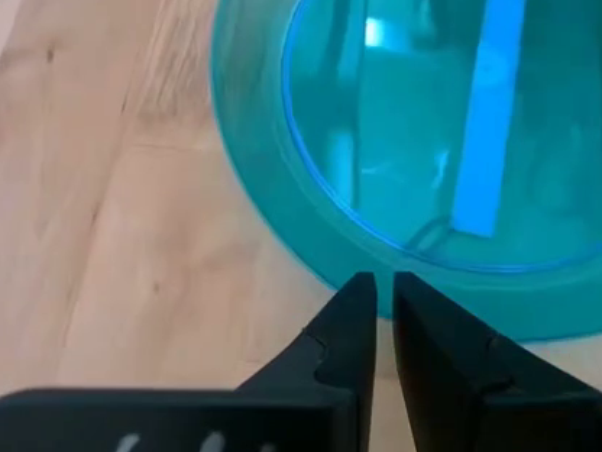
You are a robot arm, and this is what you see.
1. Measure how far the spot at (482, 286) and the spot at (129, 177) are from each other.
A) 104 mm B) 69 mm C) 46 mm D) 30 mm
A)
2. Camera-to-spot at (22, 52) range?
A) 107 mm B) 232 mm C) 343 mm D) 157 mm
D)
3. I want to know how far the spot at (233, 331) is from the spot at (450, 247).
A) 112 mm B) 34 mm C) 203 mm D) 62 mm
D)
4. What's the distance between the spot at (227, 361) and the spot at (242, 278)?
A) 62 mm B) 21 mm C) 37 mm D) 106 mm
B)
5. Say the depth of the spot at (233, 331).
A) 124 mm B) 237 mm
A)
